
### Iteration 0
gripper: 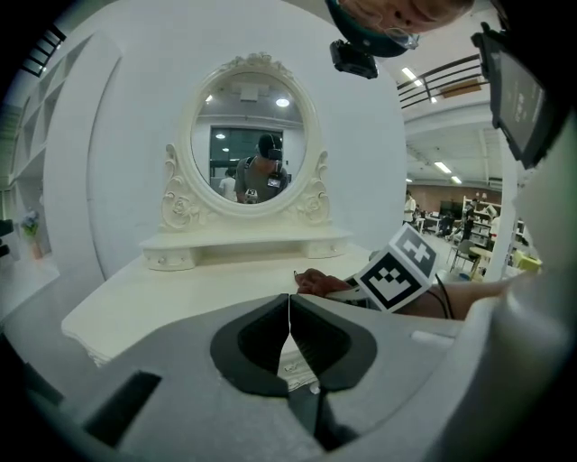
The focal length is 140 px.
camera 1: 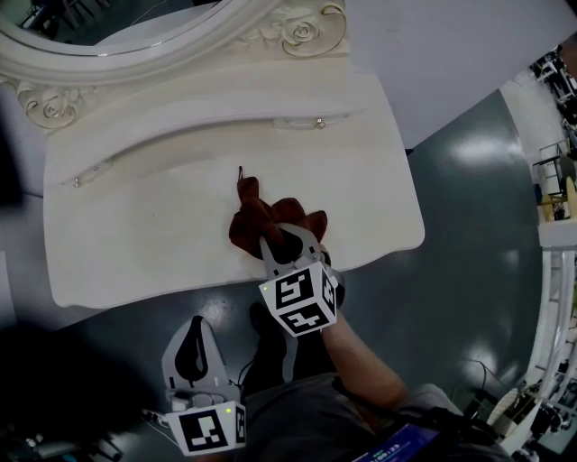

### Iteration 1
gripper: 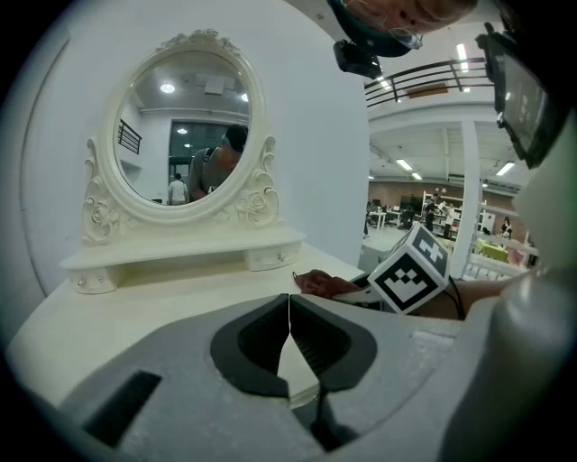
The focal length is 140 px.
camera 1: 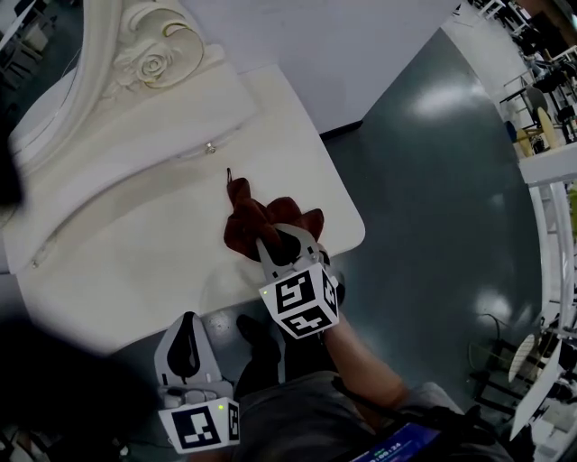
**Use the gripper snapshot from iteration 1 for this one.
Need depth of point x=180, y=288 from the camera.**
26.5 cm.

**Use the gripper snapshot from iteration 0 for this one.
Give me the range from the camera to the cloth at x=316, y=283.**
27.5 cm.

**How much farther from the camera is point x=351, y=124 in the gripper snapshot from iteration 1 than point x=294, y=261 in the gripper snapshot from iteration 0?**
18.3 cm.

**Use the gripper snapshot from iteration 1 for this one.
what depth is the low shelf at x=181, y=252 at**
26.6 cm.

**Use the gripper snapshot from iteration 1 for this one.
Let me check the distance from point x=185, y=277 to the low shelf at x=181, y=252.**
9.7 cm.

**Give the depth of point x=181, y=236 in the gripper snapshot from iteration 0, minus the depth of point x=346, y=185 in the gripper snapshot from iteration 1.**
-31.6 cm.

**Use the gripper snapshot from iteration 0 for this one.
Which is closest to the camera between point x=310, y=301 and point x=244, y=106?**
Point x=310, y=301.

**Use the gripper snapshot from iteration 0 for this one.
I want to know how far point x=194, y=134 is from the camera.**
36.3 cm.

